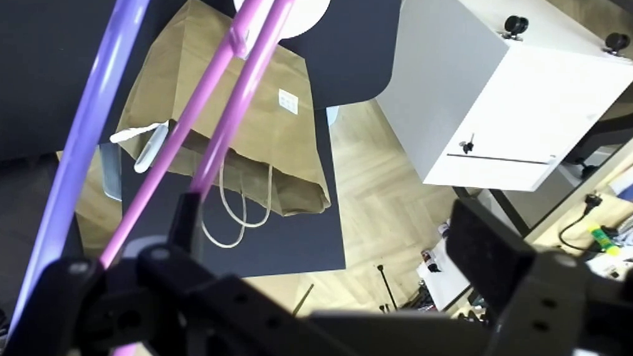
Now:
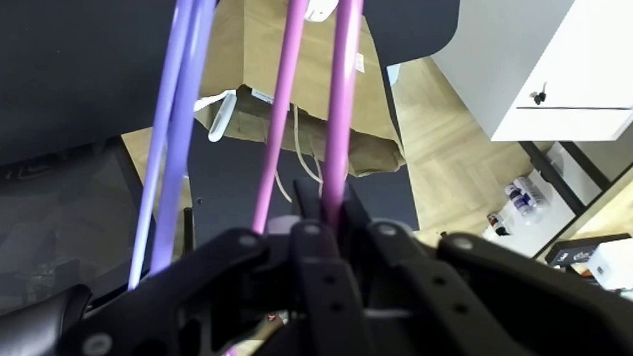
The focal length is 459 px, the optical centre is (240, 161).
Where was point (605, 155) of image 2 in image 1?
[526, 203]
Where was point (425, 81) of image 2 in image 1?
[369, 119]
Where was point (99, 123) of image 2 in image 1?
[30, 139]
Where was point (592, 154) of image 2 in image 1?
[515, 201]
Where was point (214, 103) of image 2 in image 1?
[143, 134]
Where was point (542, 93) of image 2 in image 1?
[470, 143]
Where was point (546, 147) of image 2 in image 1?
[476, 191]
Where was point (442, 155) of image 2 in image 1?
[382, 191]
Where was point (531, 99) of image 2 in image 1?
[460, 147]
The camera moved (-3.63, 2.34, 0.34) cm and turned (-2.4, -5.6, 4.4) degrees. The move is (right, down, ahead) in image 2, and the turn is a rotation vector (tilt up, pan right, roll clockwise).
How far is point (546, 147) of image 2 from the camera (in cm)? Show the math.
In image 1: (476, 191)
Lens distortion: small
Without the rotation = (476, 191) rotated by (2.4, 5.6, -4.4) degrees = (537, 152)
Shift in x = 537 − 546 = -9 px, too small to triangulate
Depth ≈ 194.1 cm
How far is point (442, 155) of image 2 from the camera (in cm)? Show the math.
In image 1: (382, 191)
Lens distortion: small
Without the rotation = (382, 191) rotated by (2.4, 5.6, -4.4) degrees = (434, 159)
Shift in x = 434 − 442 = -8 px, too small to triangulate
Depth ≈ 213.1 cm
